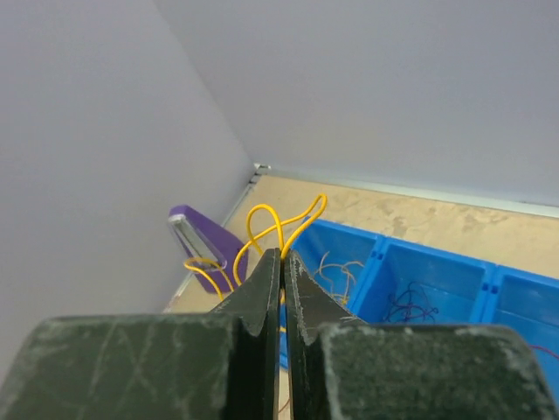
How far away from the viewer does point (x=410, y=301) sit? About 22.2 inches
Is point (x=294, y=81) nearer than 12 inches to the camera or not? Write 1 for yes and 0 for no. 0
Camera-wise, point (x=409, y=42) or point (x=377, y=227), which is closer? Point (x=409, y=42)
From point (x=377, y=227), how far is point (x=289, y=143)? About 11.8 inches
Looking at this photo, is point (x=477, y=216) or point (x=497, y=60) farther from where the picture was taken? Point (x=477, y=216)
Looking at this photo, what's the depth of point (x=289, y=143)? About 32.4 inches
Distance between point (x=294, y=81) and point (x=497, y=60) please About 13.4 inches
Next, the distance between point (x=477, y=216) and point (x=409, y=42). About 12.8 inches
